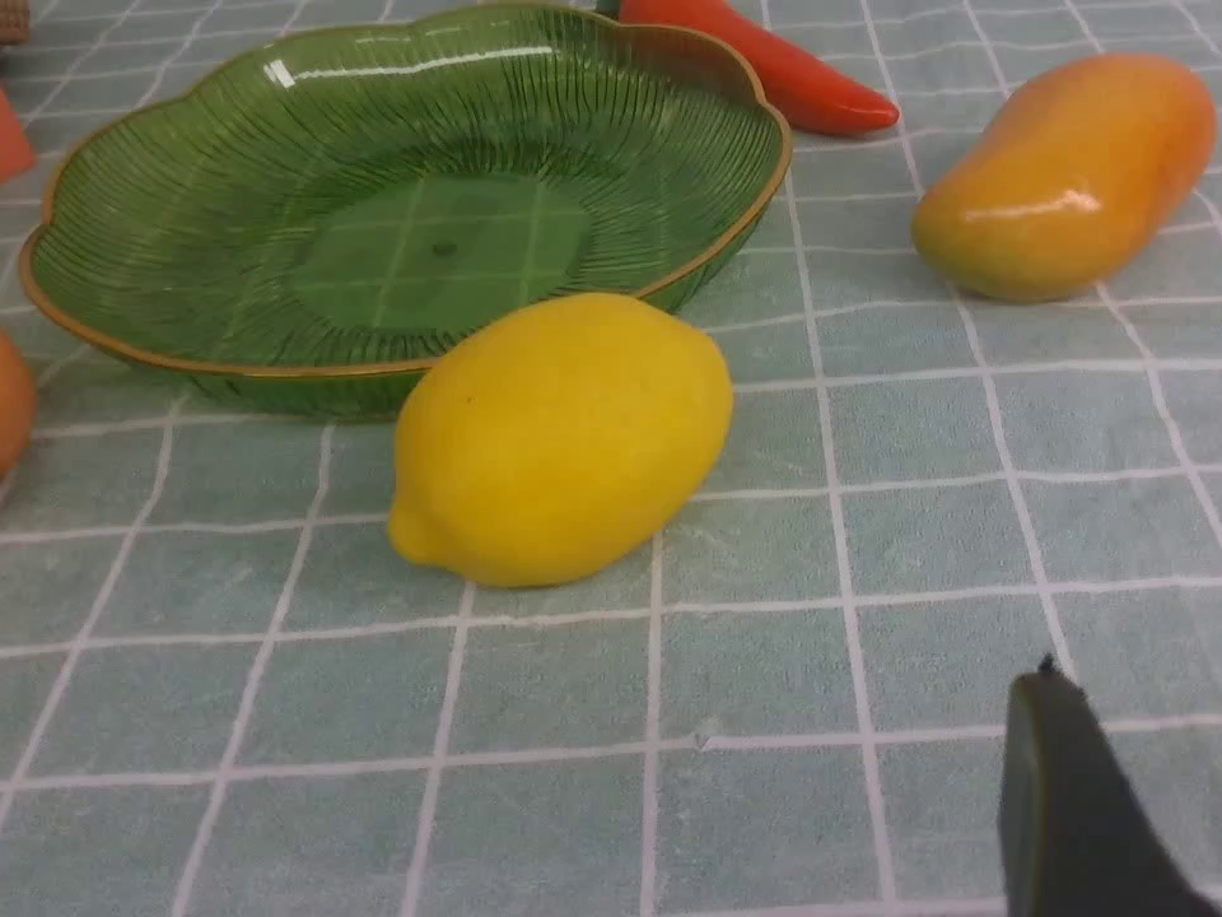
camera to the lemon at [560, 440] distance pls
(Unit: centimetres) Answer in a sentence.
That's 25.3cm.

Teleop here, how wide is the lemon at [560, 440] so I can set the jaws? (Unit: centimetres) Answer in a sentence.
It measures about 7.7cm.

